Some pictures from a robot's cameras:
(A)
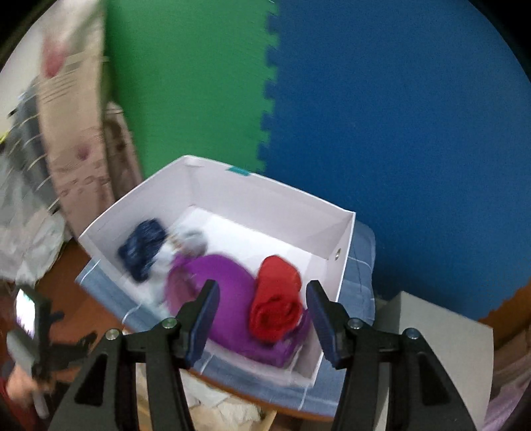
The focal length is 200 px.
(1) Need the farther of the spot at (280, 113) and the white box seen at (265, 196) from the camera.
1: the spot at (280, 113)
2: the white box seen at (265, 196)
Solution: 1: the spot at (280, 113)
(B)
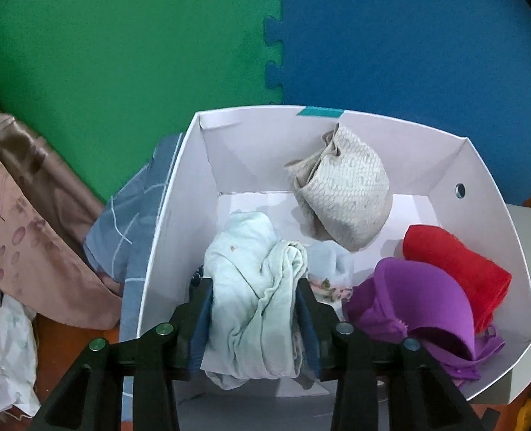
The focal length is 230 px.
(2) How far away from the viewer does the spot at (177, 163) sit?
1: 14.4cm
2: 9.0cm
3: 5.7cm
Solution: 1: 14.4cm
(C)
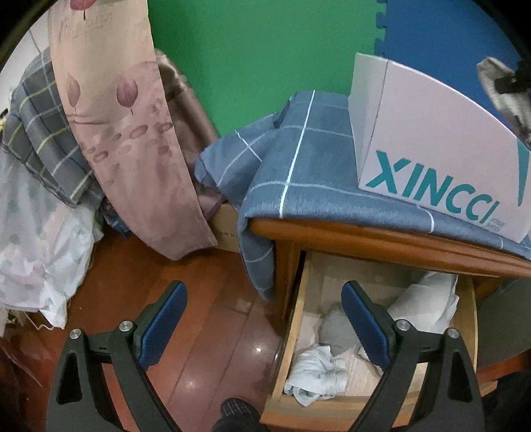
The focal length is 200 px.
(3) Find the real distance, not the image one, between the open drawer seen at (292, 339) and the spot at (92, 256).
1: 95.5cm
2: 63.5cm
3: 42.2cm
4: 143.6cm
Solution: 1: 95.5cm
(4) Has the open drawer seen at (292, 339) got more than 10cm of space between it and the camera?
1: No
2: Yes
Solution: 2: Yes
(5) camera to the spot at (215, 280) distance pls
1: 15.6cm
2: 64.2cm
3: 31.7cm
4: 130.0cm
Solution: 2: 64.2cm
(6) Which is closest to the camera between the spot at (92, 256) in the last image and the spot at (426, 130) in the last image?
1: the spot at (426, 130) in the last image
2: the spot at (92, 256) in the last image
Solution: 1: the spot at (426, 130) in the last image
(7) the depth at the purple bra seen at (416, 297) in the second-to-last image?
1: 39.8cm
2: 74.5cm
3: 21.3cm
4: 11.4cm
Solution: 4: 11.4cm
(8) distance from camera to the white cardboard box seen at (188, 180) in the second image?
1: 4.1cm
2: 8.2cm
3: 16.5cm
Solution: 3: 16.5cm
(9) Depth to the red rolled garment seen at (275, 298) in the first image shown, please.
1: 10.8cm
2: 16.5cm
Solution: 2: 16.5cm
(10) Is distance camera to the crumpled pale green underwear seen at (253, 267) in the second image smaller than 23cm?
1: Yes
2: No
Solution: 1: Yes
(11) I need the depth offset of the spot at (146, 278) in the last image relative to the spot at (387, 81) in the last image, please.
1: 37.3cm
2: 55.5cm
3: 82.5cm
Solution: 2: 55.5cm
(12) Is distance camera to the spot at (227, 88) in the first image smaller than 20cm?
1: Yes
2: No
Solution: 2: No
